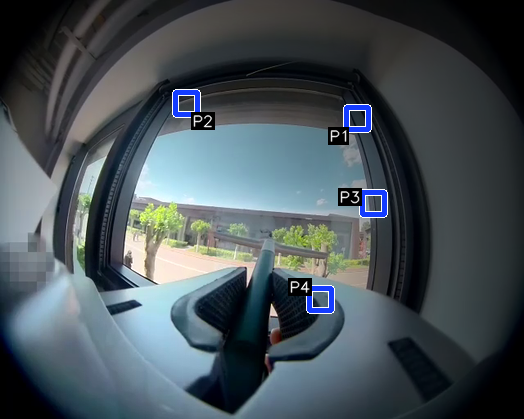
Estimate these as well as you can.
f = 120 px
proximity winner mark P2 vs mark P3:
Mark P3.
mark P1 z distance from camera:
0.291 metres.
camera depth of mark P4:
0.043 metres.
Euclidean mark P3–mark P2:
0.807 metres.
